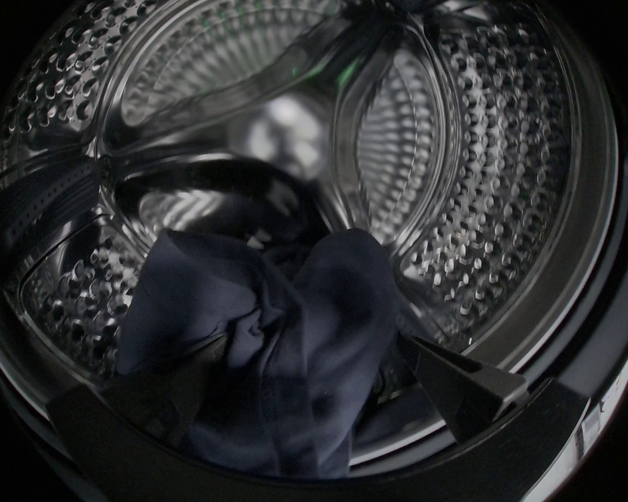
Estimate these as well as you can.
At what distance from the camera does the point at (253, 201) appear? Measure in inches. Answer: It's about 7.1 inches away.
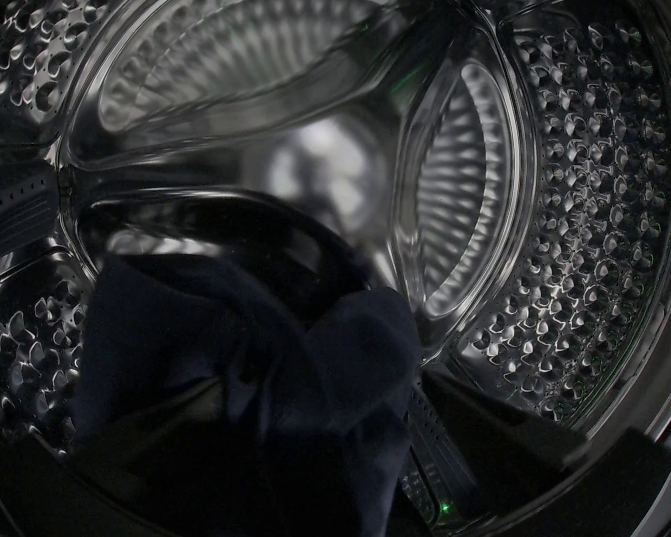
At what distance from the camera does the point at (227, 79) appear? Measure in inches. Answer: It's about 4.3 inches away.
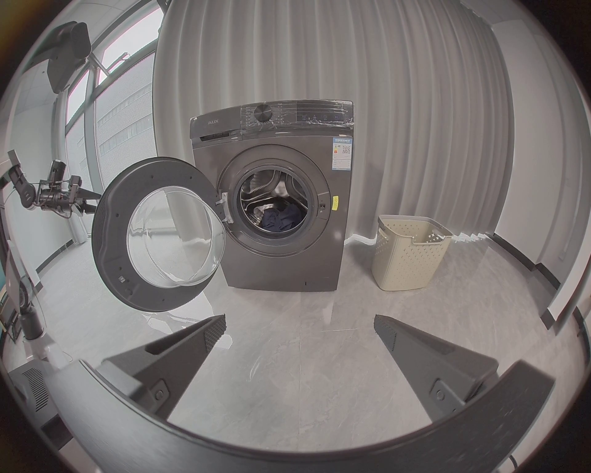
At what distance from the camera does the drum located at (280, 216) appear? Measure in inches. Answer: It's about 30.2 inches away.
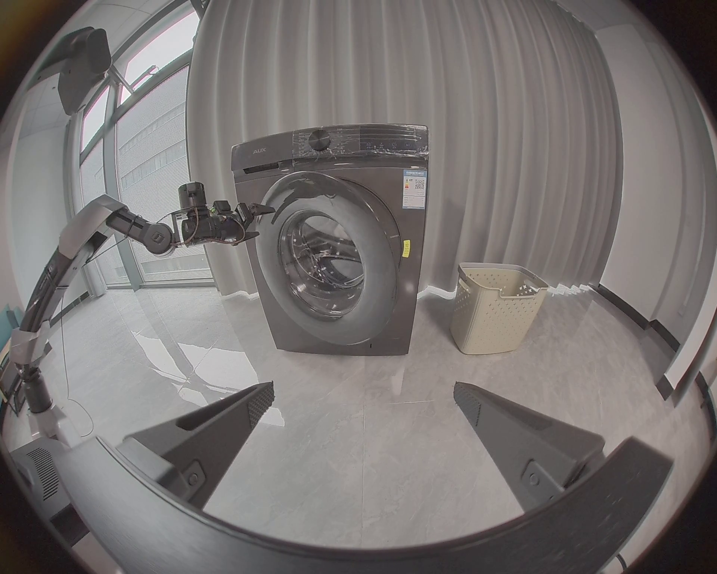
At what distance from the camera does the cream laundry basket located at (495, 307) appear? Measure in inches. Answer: It's about 25.5 inches away.
